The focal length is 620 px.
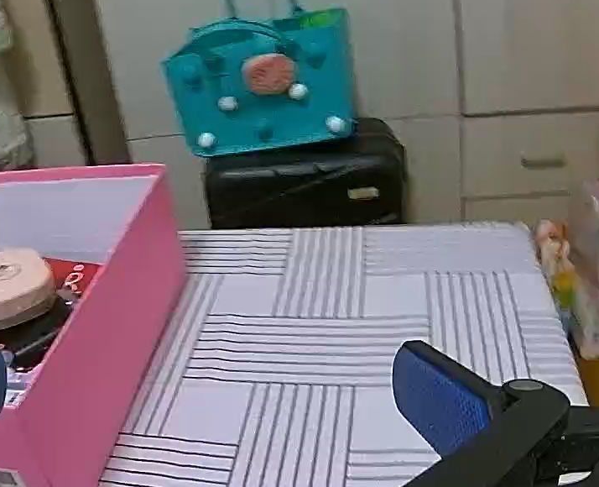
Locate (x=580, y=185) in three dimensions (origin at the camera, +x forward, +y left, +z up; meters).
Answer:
(1.255, -0.614, 0.117)

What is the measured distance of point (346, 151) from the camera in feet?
3.599

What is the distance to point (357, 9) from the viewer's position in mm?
1138

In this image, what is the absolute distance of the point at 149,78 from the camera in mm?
1233

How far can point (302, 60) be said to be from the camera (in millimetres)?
1022

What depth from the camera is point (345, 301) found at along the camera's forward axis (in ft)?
1.721

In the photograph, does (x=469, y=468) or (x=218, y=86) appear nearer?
(x=469, y=468)

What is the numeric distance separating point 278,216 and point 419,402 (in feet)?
3.258

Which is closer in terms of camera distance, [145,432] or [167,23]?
[145,432]

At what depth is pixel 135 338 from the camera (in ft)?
1.443

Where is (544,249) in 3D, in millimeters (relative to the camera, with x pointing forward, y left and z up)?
(1281, -533, -18)

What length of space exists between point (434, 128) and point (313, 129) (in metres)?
0.308

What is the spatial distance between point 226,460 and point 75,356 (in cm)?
12.2

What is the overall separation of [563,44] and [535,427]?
48.90 inches

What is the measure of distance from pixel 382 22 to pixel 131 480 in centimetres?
100.0

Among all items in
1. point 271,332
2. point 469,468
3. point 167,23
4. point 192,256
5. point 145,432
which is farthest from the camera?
point 167,23

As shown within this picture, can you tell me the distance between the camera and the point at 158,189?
49.5 cm

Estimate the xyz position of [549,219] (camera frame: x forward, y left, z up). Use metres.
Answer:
(1.345, -0.573, 0.048)

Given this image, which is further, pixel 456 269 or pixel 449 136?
pixel 449 136

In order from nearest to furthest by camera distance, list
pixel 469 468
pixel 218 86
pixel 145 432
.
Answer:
pixel 469 468 < pixel 145 432 < pixel 218 86

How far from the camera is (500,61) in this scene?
45.99 inches

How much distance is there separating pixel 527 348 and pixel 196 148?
0.794 m

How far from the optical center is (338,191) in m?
1.090
